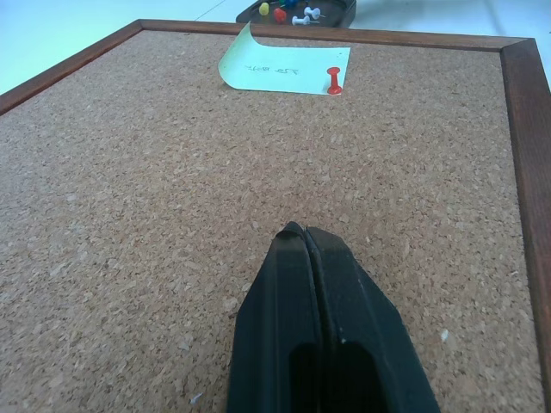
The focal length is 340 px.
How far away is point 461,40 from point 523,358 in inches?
7.51

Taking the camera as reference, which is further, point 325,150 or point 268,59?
point 268,59

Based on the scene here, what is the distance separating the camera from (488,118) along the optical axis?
15.0 centimetres

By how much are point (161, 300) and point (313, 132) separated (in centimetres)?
9.6

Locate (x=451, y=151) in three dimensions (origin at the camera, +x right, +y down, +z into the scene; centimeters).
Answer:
(7.1, -2.3, 13.6)

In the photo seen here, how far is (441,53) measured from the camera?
7.78 inches

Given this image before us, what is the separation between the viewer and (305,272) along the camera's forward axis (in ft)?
0.253

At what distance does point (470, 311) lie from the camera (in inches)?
3.56

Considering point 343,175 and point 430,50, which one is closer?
point 343,175

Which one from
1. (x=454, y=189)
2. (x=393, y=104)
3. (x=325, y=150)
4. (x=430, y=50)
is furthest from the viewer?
(x=430, y=50)

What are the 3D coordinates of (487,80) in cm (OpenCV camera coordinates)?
(10.9, -6.6, 17.2)

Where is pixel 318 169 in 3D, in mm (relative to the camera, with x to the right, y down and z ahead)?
(17, -15, 134)

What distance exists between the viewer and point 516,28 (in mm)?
239

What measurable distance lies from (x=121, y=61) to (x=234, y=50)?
8.3cm

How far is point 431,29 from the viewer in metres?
0.249

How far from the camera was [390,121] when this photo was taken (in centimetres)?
15.3

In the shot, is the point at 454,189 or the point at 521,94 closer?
the point at 454,189

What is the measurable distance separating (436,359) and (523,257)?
0.148 feet

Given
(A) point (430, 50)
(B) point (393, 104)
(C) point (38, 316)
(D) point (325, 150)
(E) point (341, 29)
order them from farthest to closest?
1. (E) point (341, 29)
2. (A) point (430, 50)
3. (B) point (393, 104)
4. (D) point (325, 150)
5. (C) point (38, 316)

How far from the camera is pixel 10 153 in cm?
16.0

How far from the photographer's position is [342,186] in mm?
127

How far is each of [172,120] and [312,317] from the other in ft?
0.443

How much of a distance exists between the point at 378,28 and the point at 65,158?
0.235 m
